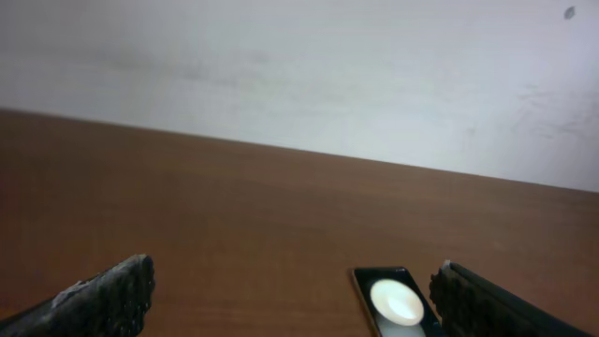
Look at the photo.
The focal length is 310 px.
How far are the gripper fingertips from the phone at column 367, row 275? Use centimeters. No need to be exact. Answer in a sentence. -> The phone sits 29 centimetres from the gripper's fingertips.
